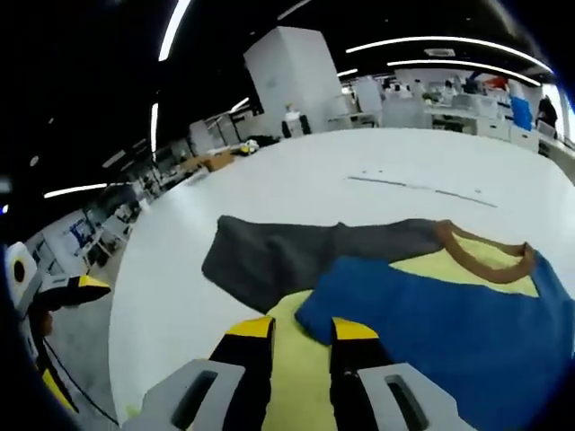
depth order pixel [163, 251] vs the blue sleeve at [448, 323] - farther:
Pixel [163, 251]
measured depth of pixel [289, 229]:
268 millimetres
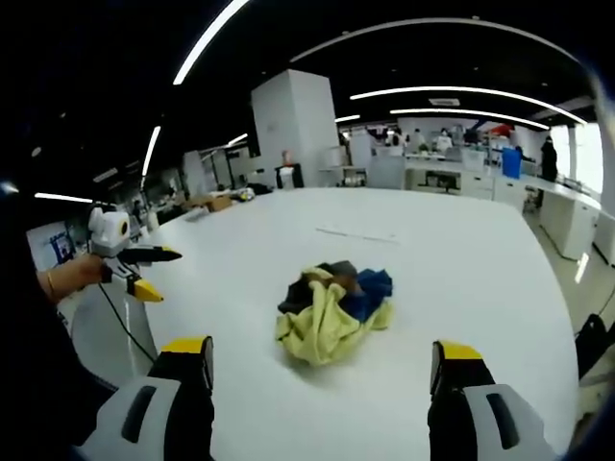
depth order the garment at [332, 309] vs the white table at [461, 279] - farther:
The white table
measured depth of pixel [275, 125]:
2775 millimetres
